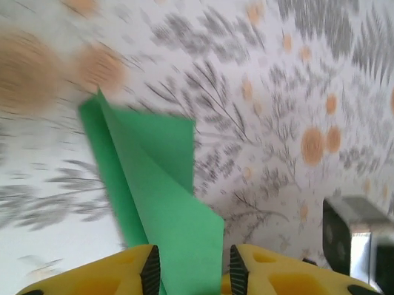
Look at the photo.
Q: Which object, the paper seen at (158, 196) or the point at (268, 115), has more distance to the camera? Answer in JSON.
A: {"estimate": "point at (268, 115)"}
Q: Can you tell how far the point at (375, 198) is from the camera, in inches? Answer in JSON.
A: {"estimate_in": 15.4}
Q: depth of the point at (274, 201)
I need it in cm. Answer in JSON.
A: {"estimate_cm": 26.2}
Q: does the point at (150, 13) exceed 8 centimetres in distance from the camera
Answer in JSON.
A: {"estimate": true}
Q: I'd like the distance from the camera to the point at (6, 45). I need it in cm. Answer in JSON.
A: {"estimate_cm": 13.7}
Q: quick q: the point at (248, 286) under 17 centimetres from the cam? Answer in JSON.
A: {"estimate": true}
